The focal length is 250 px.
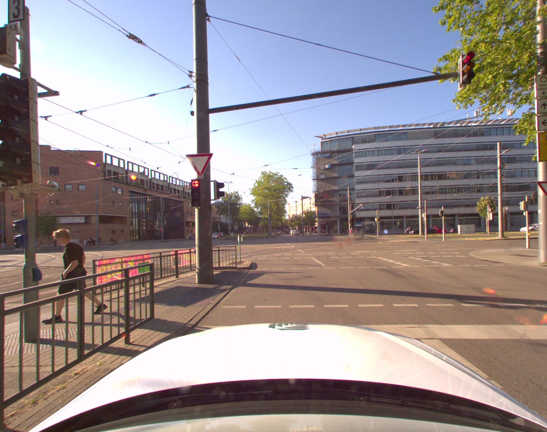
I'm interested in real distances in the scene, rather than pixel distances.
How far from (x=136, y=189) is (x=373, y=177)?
5988 centimetres

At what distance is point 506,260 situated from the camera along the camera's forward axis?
10.9 m

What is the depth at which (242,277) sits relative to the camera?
8.39 metres

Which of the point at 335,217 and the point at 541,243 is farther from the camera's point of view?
the point at 335,217

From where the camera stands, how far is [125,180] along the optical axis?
6424 centimetres

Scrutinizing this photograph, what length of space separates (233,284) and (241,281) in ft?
1.65

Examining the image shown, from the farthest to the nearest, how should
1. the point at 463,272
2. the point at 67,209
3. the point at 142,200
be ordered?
the point at 142,200 > the point at 67,209 > the point at 463,272

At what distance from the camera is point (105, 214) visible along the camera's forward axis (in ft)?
184

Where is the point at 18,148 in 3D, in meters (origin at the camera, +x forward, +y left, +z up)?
(3.27, 3.16, 0.82)

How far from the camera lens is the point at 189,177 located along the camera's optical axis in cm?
766

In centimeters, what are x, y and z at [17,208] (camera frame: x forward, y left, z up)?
(5386, 5289, 136)

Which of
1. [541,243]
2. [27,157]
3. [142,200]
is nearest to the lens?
[27,157]

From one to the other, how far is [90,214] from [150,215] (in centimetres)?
1407

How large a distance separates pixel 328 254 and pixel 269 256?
3.83 m

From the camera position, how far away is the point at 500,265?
9410 mm

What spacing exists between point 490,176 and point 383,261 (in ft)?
211

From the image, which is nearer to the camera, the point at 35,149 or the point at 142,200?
the point at 35,149

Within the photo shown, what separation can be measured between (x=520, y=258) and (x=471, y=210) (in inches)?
2212

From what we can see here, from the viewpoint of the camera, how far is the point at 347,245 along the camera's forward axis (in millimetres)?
22364

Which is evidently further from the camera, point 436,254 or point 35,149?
point 436,254

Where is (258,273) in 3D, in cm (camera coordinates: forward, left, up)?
(903, 55, -212)

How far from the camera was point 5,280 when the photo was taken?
1018 centimetres

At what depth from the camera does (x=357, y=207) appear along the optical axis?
51.7 meters
